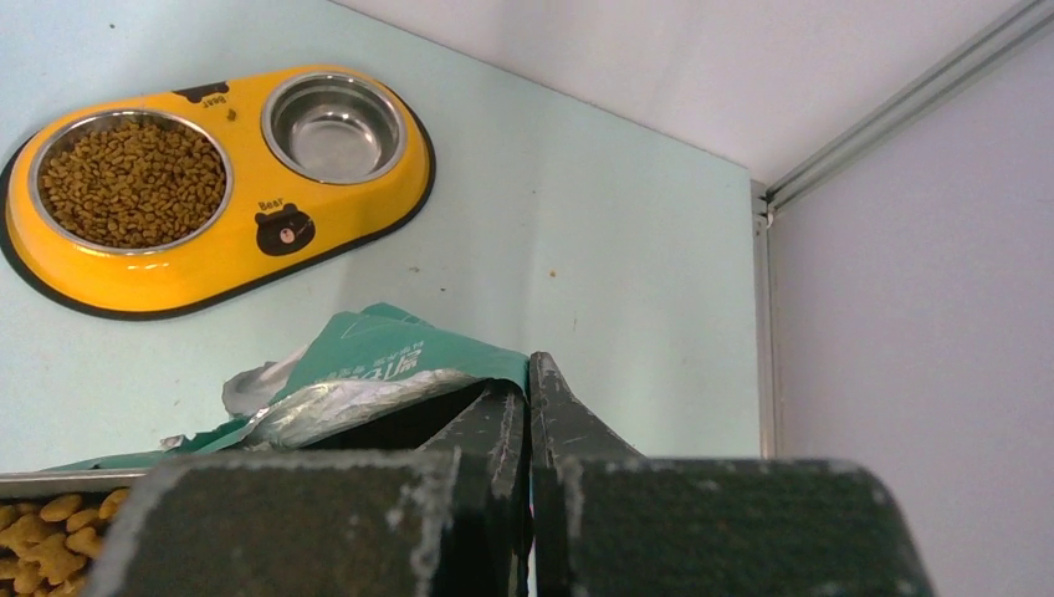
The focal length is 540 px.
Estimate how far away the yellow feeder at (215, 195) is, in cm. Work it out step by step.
True size ≈ 19.5 cm
Endpoints: (196, 87), (234, 295)
Apparent size = √((234 - 196)² + (295 - 87)²) = 211 px
Depth = focal length × true size / apparent size = 540 × 19.5 / 211 = 49.9 cm
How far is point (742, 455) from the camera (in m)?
0.601
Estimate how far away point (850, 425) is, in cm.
59.5
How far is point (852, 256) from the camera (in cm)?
66.0
